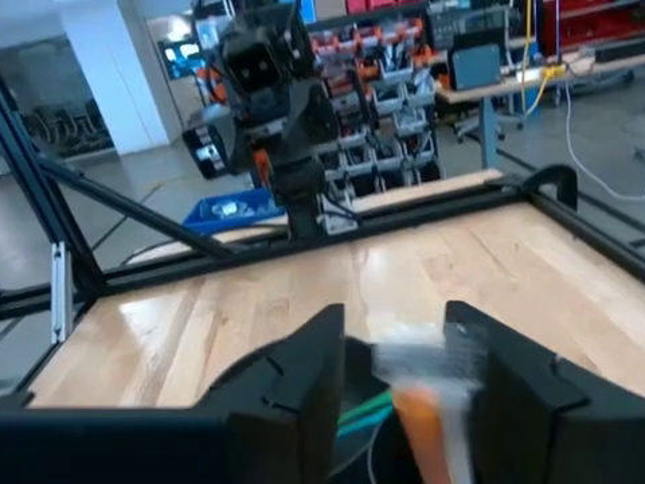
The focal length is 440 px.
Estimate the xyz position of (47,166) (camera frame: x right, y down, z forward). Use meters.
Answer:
(-0.383, -0.106, 0.633)

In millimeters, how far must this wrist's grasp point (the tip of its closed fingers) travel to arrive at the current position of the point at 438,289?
440

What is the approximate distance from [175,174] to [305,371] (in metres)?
4.636

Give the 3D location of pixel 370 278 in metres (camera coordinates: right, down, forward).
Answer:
(0.066, 0.050, 0.589)

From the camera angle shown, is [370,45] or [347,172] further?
[347,172]

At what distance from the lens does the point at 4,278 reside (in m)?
3.165

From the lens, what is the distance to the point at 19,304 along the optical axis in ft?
2.418

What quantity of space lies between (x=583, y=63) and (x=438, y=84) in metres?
0.715

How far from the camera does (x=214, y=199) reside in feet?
8.188

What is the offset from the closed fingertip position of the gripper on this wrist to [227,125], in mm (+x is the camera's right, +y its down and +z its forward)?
(-105, -127, 304)

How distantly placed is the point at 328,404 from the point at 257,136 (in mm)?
381

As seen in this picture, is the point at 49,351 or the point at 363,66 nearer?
the point at 49,351

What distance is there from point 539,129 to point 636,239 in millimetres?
2122

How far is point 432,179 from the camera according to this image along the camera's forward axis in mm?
2309

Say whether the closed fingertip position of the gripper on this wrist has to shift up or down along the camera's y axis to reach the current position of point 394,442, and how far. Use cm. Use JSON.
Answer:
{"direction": "down", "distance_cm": 10.7}

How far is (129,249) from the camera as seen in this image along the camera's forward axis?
10.585 feet

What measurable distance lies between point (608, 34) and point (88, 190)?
15.963 ft

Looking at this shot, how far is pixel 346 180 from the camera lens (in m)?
2.300

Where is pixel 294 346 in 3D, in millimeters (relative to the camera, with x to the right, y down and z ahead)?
(-5, 19, 79)

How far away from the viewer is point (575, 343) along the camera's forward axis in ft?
1.297

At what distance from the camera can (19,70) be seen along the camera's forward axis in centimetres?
503.8

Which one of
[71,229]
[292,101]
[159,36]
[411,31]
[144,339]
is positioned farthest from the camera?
[159,36]

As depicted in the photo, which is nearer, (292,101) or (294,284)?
(292,101)

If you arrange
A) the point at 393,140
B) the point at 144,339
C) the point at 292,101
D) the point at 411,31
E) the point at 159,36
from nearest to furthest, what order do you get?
1. the point at 292,101
2. the point at 144,339
3. the point at 411,31
4. the point at 393,140
5. the point at 159,36

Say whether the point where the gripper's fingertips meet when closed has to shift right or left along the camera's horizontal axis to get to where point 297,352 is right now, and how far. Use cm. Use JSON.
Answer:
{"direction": "left", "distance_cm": 2.2}

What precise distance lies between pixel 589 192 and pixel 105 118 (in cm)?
503.3

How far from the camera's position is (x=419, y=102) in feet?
6.872
